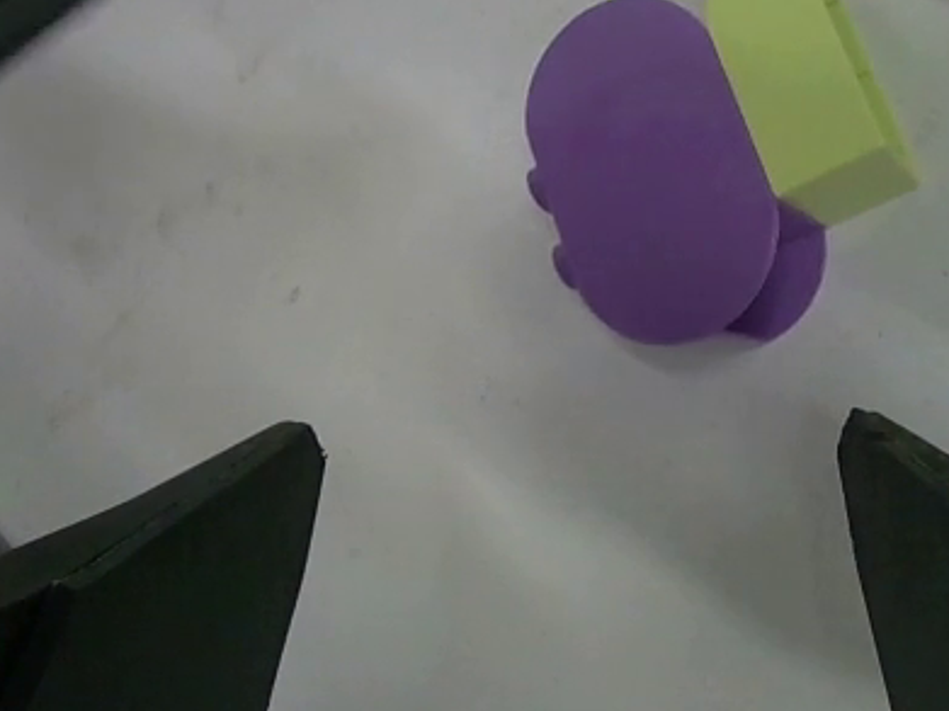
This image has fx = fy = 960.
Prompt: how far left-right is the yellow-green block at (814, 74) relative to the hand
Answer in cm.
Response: 3.7 right

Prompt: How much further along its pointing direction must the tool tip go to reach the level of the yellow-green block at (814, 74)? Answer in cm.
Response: 4.5

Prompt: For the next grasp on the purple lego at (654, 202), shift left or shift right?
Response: right

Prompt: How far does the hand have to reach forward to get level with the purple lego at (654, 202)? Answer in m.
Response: 0.037

